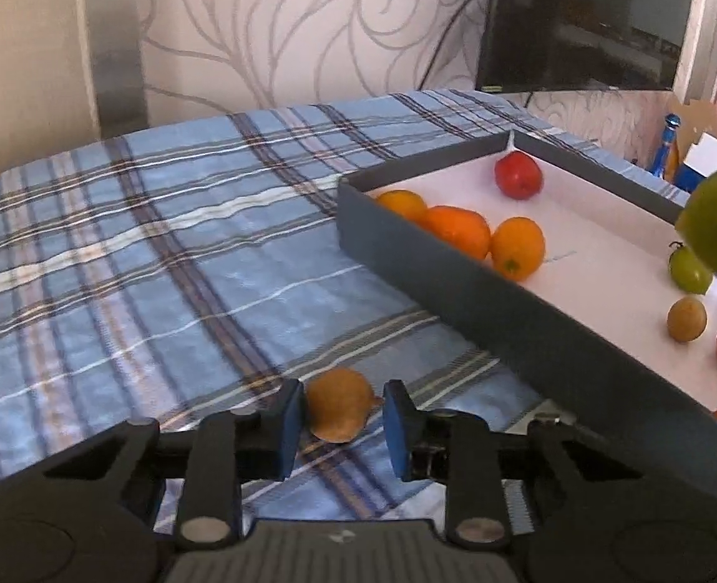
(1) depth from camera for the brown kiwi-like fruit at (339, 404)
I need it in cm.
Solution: ~13.7 centimeters
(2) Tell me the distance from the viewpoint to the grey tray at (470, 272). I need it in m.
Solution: ~0.186 meters
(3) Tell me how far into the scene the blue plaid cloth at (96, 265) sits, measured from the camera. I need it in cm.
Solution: ~23.2 centimeters
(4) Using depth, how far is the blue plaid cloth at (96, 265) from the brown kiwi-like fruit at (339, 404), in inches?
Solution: ~7.0 inches
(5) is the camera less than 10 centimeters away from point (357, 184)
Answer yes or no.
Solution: No
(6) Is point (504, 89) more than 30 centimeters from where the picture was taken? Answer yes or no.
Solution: Yes
